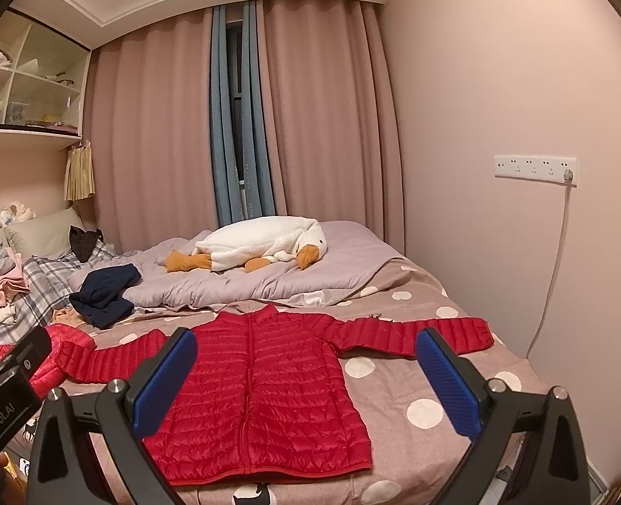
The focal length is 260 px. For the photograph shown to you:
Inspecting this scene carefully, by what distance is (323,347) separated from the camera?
555 millimetres

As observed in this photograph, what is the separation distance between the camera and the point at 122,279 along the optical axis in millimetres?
863

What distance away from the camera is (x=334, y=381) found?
0.456 metres

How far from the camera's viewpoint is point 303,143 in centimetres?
148.0

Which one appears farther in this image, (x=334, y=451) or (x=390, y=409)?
(x=390, y=409)

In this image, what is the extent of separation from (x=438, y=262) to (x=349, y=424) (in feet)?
4.037

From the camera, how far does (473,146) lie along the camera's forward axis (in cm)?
90.4

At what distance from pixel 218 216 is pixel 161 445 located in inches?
55.76

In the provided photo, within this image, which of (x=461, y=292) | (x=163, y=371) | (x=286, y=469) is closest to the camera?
(x=163, y=371)

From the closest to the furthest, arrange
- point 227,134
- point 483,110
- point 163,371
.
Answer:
point 163,371 < point 483,110 < point 227,134

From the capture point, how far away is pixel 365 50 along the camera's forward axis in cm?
134.3

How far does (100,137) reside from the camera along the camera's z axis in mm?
1253

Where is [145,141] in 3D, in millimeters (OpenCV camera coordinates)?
(-1085, -734, 1355)

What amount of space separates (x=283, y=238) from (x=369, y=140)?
3.150ft

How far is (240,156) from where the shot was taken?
152.1 cm

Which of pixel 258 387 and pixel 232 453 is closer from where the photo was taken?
pixel 232 453

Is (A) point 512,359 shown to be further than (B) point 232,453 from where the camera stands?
Yes

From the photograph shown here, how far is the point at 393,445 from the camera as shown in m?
0.315

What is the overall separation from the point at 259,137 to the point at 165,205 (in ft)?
2.457

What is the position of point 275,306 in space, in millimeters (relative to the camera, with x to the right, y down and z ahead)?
(-110, 166, 792)

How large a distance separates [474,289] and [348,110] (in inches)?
49.69

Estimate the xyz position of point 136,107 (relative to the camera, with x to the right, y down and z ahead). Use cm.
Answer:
(-119.2, -99.6, 128.0)

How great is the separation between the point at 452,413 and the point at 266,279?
31.98 inches
